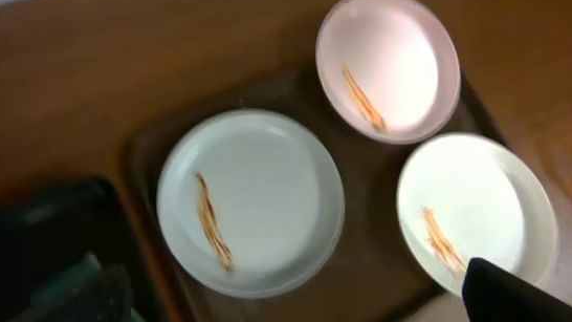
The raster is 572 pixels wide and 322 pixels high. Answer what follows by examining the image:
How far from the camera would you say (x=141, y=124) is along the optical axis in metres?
0.38

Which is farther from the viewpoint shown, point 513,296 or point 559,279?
point 559,279

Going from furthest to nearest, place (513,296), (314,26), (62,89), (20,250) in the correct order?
(314,26)
(62,89)
(20,250)
(513,296)

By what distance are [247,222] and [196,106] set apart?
14.4cm

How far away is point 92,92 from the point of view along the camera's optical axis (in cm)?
38.1

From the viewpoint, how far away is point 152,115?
382mm

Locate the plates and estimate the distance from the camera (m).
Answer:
(251, 200), 0.369 m

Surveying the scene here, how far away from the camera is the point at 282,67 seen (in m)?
0.42

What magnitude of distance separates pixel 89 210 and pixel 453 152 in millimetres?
406

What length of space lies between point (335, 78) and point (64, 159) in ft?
1.01

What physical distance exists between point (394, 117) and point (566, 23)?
0.35 meters

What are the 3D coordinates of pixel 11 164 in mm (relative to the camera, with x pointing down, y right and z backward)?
(3, -278, -352)

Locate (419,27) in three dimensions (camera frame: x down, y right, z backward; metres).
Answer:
(-0.172, 0.173, -0.431)

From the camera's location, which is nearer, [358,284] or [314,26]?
[358,284]

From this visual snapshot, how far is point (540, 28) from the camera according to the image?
48.9 cm

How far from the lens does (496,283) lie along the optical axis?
0.251 feet

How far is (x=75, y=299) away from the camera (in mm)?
72

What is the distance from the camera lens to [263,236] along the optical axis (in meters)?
0.36
